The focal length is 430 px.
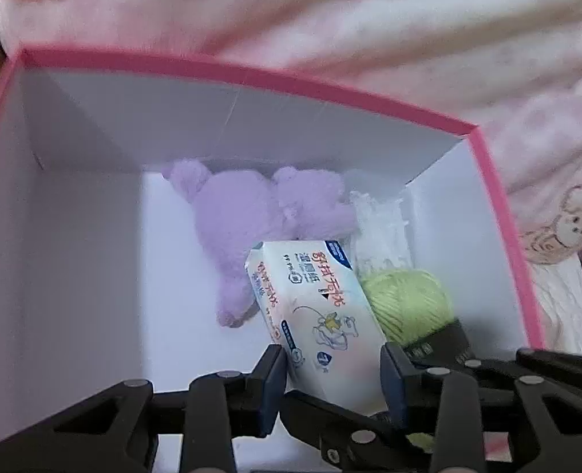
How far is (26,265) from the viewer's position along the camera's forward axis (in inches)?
8.51

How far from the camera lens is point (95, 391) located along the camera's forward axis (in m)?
0.21

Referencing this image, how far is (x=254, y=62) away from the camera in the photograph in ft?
0.76

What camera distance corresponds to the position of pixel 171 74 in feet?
0.64

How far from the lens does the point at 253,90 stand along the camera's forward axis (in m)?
0.22

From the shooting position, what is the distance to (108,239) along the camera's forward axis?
247 millimetres

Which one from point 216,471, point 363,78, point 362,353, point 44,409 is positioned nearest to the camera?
point 216,471

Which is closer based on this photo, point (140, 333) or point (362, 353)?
point (362, 353)

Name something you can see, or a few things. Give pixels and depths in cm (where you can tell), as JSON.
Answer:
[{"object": "dark band", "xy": [438, 345]}, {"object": "fluffy lilac plush toy", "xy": [257, 206], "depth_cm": 25.2}, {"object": "rumpled pink quilt", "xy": [440, 17], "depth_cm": 21.8}, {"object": "pink-edged white cardboard box", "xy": [234, 74], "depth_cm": 20.4}, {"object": "cartoon bear", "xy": [335, 332], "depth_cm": 15.1}]

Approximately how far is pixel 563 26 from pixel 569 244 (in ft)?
0.76

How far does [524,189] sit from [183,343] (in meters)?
0.29

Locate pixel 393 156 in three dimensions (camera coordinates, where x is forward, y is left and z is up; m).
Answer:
(0.289, -0.071, 0.056)

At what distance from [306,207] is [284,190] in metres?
0.02

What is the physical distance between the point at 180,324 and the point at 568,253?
391 mm

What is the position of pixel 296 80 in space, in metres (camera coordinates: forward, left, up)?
(0.213, -0.002, 0.081)

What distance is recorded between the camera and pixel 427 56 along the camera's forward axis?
24.2 cm

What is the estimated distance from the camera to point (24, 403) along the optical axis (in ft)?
0.60

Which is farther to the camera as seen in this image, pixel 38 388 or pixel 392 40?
pixel 392 40
